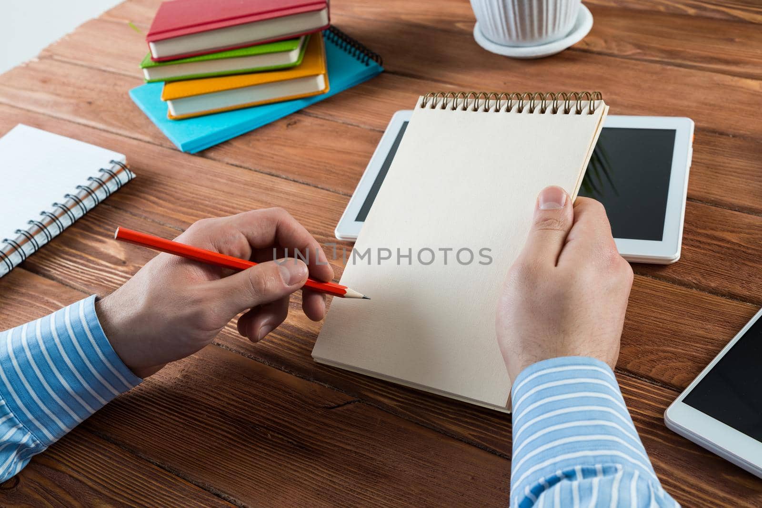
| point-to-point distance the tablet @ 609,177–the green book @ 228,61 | 33.6 centimetres |
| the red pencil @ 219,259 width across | 0.6 centimetres |
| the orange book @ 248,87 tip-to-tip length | 13.8 centimetres |
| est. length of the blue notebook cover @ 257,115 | 19.4 centimetres |
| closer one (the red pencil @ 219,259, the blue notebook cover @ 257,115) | the red pencil |
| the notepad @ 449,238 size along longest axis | 20.7 centimetres |
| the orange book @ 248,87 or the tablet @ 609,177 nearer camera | the tablet |
